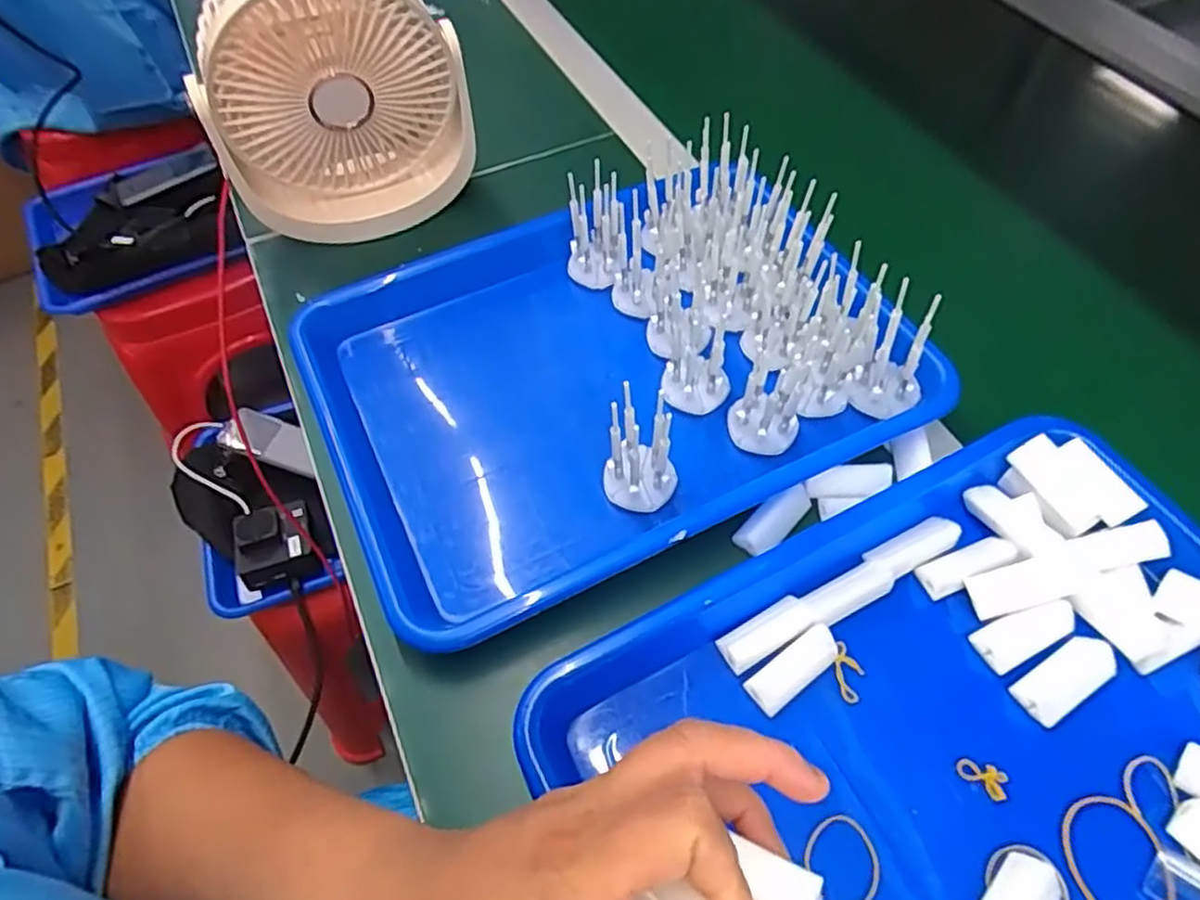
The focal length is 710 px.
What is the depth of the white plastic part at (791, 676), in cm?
32.9
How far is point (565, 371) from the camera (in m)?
0.368
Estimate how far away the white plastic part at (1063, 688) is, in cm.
32.0
